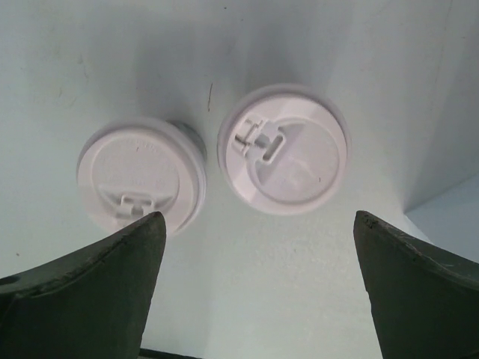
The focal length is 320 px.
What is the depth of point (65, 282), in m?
0.07
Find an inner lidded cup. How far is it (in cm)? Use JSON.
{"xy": [284, 149], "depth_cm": 20.8}
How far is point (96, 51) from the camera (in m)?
0.28
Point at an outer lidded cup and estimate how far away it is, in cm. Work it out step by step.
Location: (142, 180)
Edge pixels: (76, 171), (206, 179)
Apparent span = sqrt((206 - 76)**2 + (179 - 171)**2) = 130 px
Physical span ~ 8.5 cm
Distance = focal length * physical span / apparent span = 320 * 8.5 / 130 = 20.9 cm
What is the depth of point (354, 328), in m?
0.38
